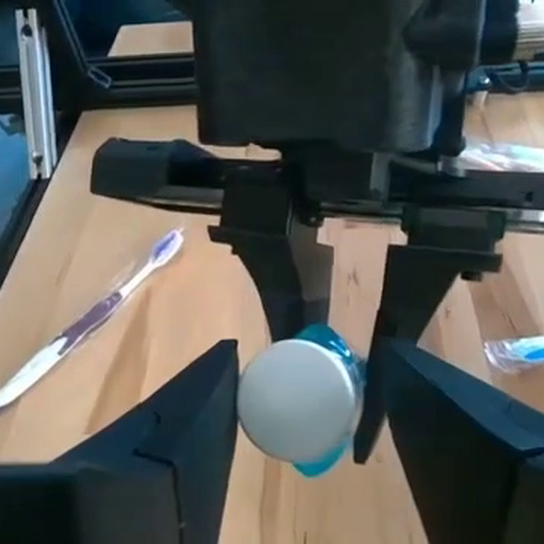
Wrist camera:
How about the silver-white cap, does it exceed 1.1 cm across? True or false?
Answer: True.
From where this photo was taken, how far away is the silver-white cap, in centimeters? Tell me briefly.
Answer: The camera is 8.8 cm from the silver-white cap.
